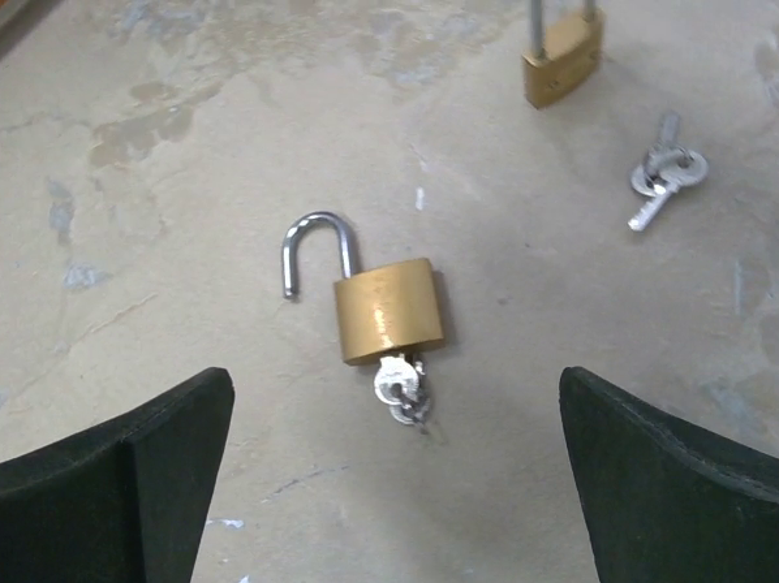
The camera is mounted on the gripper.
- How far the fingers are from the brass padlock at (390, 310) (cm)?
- 5.0 cm
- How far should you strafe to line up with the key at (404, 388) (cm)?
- 0.3 cm to the right
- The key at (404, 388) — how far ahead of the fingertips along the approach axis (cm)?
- 2.4 cm
